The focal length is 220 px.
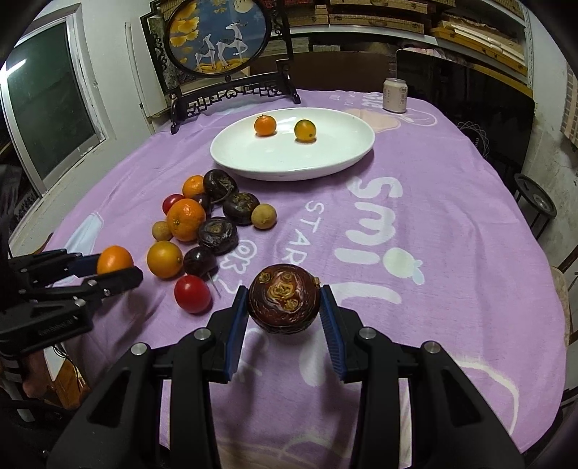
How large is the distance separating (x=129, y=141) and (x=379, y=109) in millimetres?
1478

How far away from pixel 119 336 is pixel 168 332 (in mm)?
60

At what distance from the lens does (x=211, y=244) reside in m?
0.20

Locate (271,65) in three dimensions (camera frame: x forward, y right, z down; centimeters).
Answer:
(103.2, -8.8, -101.2)

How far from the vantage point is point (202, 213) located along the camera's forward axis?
0.719 ft

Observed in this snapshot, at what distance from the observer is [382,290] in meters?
0.16

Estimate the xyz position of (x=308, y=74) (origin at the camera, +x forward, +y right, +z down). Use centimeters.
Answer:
(102.7, 12.6, -92.4)

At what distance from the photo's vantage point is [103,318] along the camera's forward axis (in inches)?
6.42

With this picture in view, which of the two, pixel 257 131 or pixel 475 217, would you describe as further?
pixel 257 131

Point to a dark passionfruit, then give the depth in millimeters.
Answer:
(284, 303), 107 millimeters

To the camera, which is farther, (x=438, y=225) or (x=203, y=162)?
(x=203, y=162)

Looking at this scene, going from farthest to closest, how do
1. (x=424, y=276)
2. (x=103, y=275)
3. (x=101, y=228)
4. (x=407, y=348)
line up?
(x=101, y=228) → (x=424, y=276) → (x=103, y=275) → (x=407, y=348)

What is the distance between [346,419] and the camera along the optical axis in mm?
99

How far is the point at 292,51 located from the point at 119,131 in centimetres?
122.6

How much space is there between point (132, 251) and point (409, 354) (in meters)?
0.29

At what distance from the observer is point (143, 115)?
3.758 ft

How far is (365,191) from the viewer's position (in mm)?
251

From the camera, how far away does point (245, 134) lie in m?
0.38
